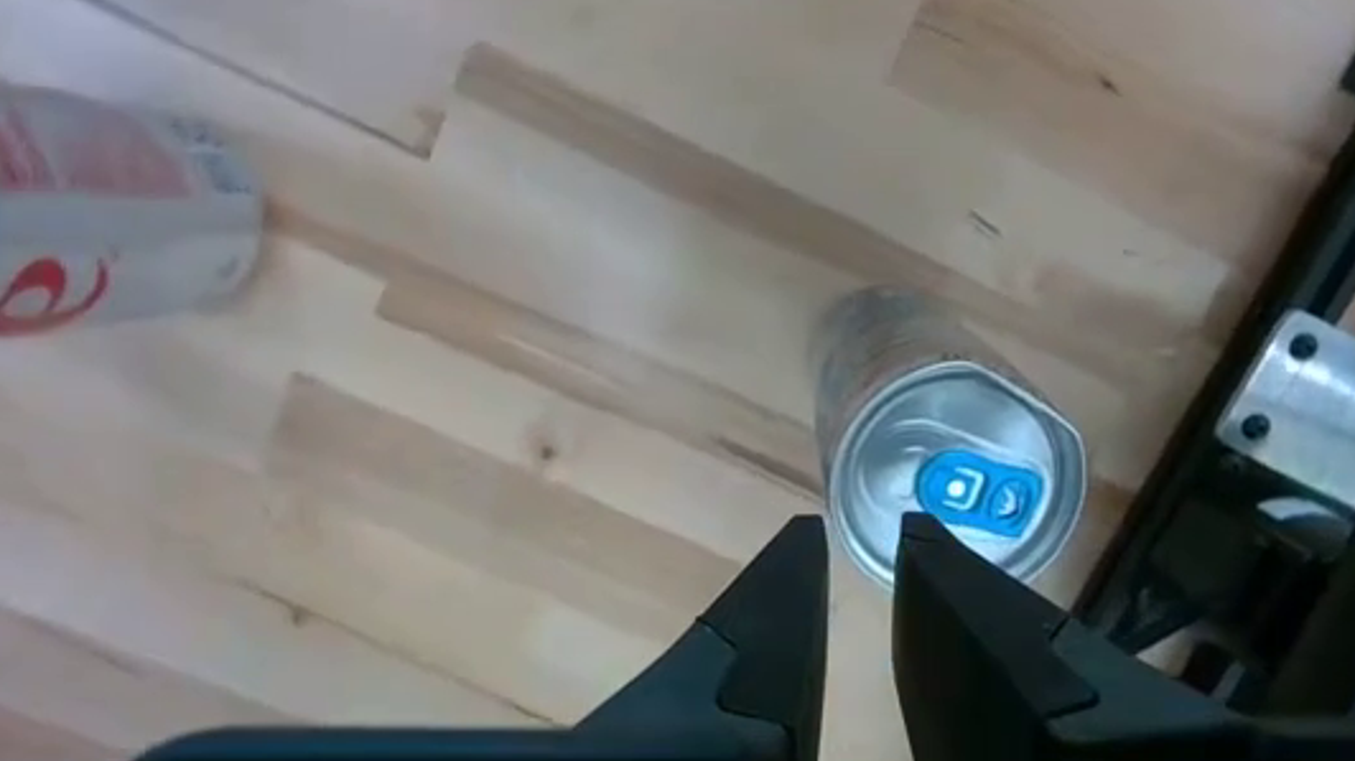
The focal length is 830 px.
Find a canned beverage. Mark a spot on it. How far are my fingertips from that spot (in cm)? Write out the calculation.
Where the fingertips would meet: at (872, 562), depth ≈ 10.9 cm
Canned beverage: at (120, 194), depth ≈ 21.5 cm
Forward = object depth - fingertip depth = 21.5 - 10.9 = 10.6 cm
Right of the fingertips ≈ -18.6 cm
Down from the fingertips ≈ -7.8 cm
Total distance = sqrt(forward^2 + right^2 + down^2) = sqrt(10.6^2 + (-18.6)^2 + (-7.8)^2) = 22.8 cm
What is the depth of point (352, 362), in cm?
29.6
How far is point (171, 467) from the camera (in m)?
0.303
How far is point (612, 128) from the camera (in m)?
0.280
